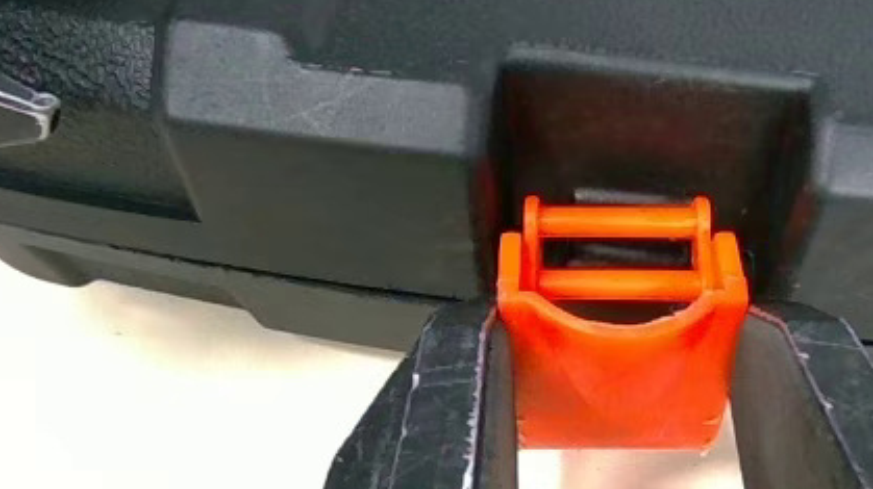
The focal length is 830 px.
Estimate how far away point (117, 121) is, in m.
0.094
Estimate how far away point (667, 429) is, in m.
0.109
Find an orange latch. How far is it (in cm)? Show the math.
Location: (594, 381)
Opposite edges: (502, 321), (739, 324)
Span in the image = √((739 − 502)² + (324 − 321)²) = 237 px
True span ≈ 2.8 cm
Distance from the camera = focal length × true span ÷ span in the image = 830 × 2.8 ÷ 237 = 9.8 cm
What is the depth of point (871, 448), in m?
0.067
